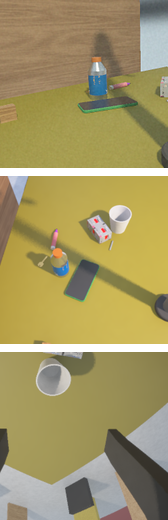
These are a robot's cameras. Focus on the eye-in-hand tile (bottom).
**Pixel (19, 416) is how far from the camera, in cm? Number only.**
51.8

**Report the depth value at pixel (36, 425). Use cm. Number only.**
56.1

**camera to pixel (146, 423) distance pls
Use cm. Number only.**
203.5

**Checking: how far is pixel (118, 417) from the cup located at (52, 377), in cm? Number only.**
30.7

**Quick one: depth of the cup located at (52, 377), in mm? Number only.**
443

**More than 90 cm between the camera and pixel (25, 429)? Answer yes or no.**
no

